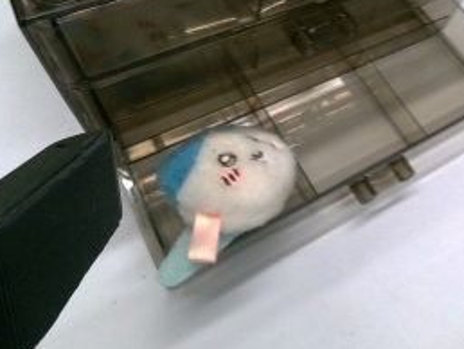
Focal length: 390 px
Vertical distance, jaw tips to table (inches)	3.7
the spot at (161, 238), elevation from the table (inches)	0.0
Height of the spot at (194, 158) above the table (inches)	1.6
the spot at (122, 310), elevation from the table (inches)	0.0
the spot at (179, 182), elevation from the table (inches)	1.5
